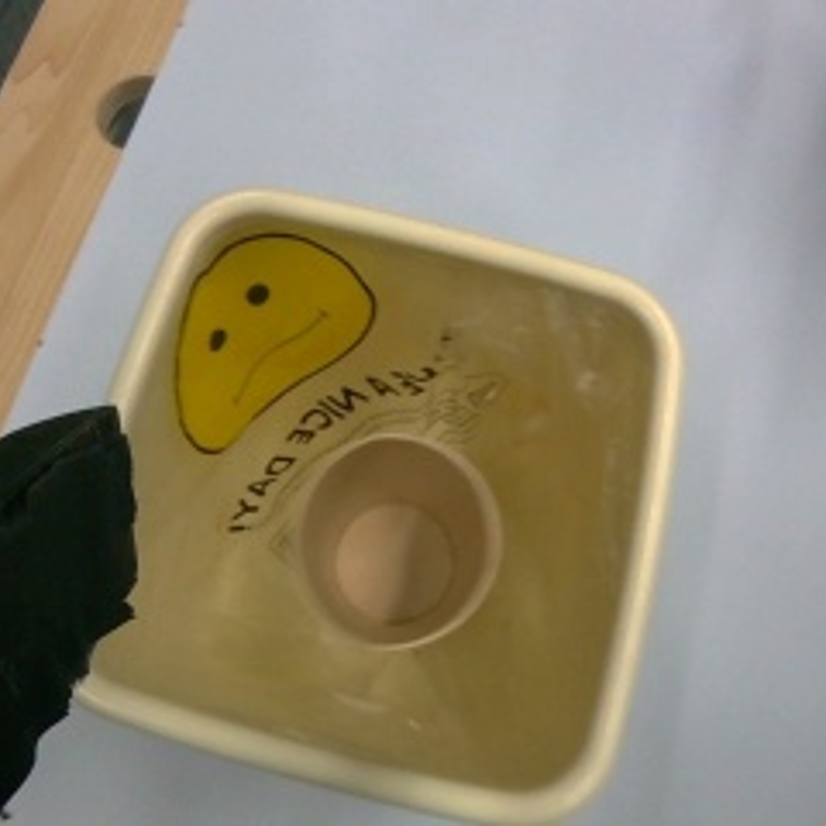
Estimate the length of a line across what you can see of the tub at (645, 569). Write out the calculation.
Physical size ≈ 15.5 cm
Edge pixels: (319, 781), (441, 230)
Size in pixels = √((441 − 319)² + (781 − 230)²) = 564 px
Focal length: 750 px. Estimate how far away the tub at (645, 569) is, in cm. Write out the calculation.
Distance from the camera = focal length × physical size / size in pixels = 750 × 15.5 / 564 = 20.6 cm
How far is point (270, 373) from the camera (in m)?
0.277
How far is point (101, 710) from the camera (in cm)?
19.1
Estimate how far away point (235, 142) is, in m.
0.407
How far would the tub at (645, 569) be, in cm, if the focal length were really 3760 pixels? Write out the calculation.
Distance from the camera = focal length × physical size / size in pixels = 3760 × 15.5 / 564 = 103.3 cm
